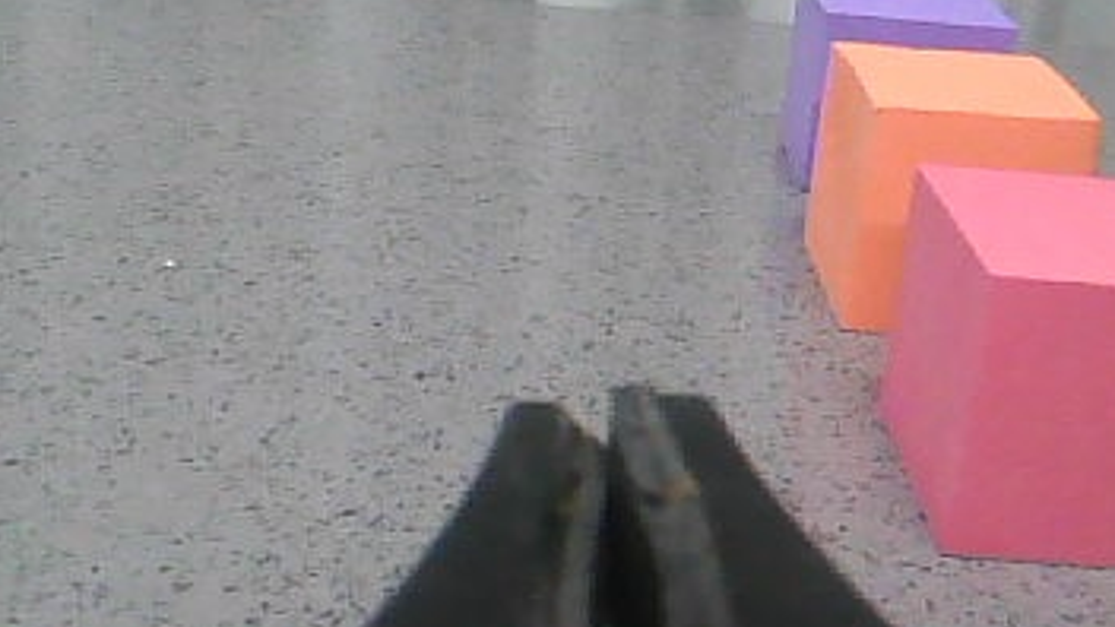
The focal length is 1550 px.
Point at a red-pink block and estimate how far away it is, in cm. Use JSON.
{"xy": [1094, 337], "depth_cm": 29.1}
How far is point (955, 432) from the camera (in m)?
0.303
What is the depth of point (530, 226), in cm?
45.1
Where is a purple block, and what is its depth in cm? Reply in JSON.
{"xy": [869, 11], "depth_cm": 49.0}
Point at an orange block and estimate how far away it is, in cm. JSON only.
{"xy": [904, 109], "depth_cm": 38.3}
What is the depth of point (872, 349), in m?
0.392
